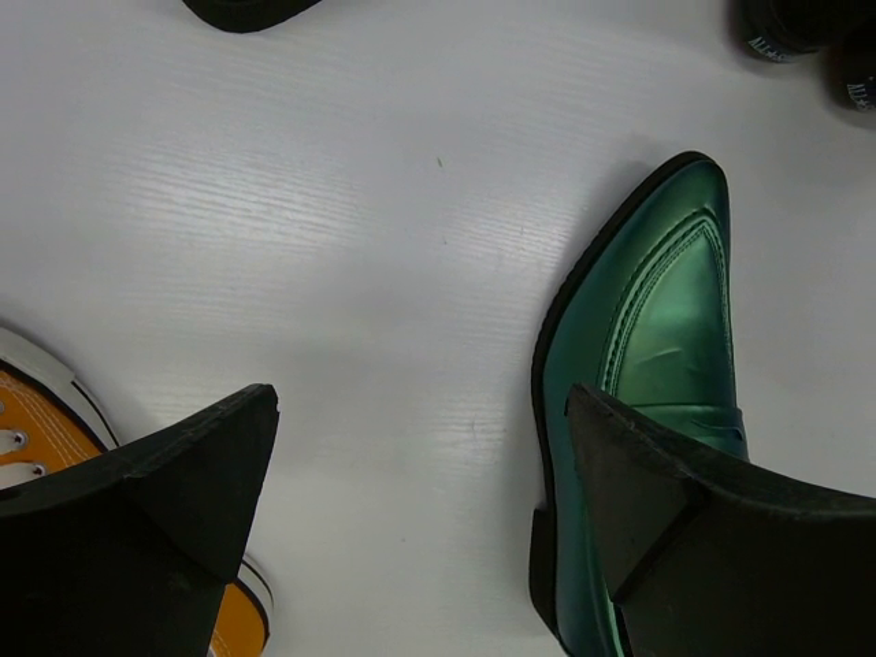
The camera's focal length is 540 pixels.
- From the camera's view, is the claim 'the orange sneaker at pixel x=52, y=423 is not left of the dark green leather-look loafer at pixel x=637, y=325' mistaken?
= yes
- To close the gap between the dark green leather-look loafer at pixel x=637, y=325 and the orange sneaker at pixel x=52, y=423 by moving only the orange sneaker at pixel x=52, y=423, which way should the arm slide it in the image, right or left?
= right
